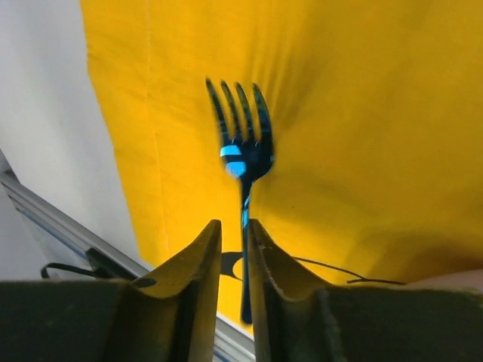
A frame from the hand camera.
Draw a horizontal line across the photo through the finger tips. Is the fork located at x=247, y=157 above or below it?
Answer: Above.
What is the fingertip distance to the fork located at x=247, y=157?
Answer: About 37 millimetres.
